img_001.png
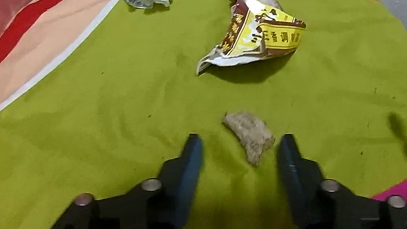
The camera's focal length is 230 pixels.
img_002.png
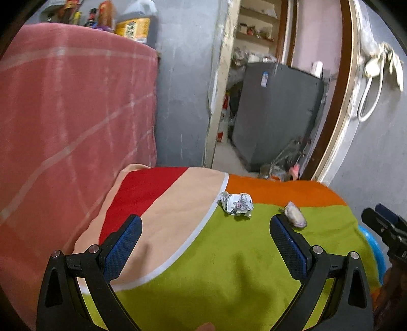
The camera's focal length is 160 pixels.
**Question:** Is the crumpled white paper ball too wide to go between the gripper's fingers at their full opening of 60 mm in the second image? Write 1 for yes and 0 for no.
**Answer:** 0

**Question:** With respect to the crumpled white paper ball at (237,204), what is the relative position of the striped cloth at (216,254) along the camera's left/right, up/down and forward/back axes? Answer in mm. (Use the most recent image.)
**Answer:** Left 30 mm, down 52 mm, back 40 mm

